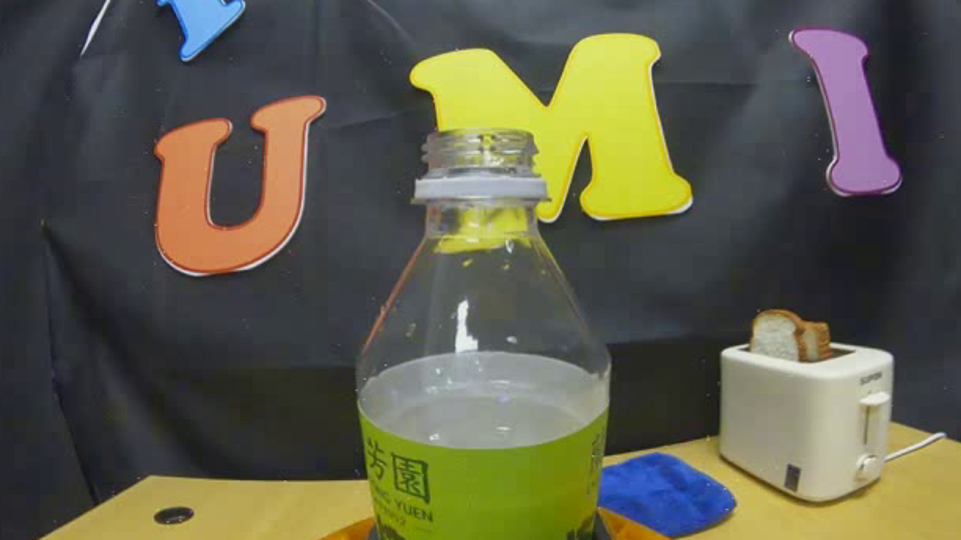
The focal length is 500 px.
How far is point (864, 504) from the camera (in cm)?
33.8
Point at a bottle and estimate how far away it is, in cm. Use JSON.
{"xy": [482, 374], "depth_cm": 9.1}
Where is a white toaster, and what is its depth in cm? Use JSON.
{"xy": [803, 437], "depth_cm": 37.7}
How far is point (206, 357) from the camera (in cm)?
60.8
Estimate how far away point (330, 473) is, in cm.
61.7
